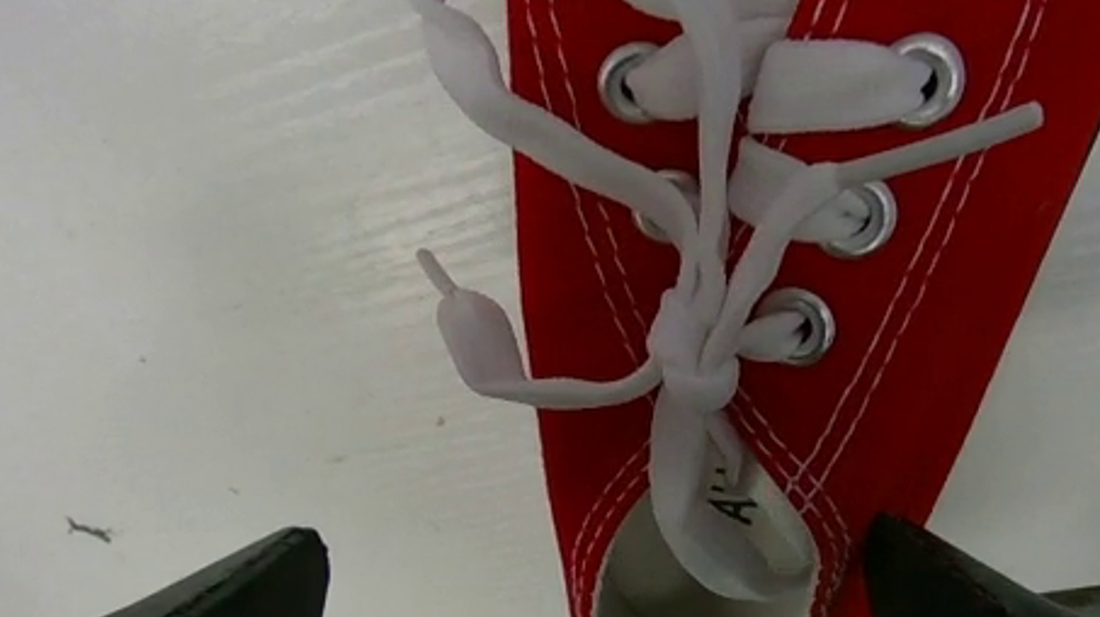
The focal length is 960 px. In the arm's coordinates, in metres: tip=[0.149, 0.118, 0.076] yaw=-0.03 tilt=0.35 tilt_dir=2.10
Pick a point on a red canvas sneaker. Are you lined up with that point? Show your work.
Red canvas sneaker: at (819, 61)
Going straight down, the gripper lands at: (592, 546)
Offset right in the picture ≈ 0.028 m
Offset up in the picture ≈ 0.074 m
Picture right, in the arm's axes = (cos(yaw), sin(yaw)) = (cos(-0.03), sin(-0.03)) = (1.000, -0.030)
Picture up, in the arm's axes = (-sin(yaw), cos(yaw)) = (0.030, 1.000)
Move = offset right * picture right + offset up * picture up = 0.028 * (1.000, -0.030) + 0.074 * (0.030, 1.000) = (0.030, 0.073) m
New position = tip + move = (0.149, 0.118) + (0.030, 0.073) = (0.179, 0.191) m
Length of the move = sqrt(0.030^2 + 0.073^2) = 0.079 m
Lined up (within 0.02 m)? 0.079 >= 0.02, so no
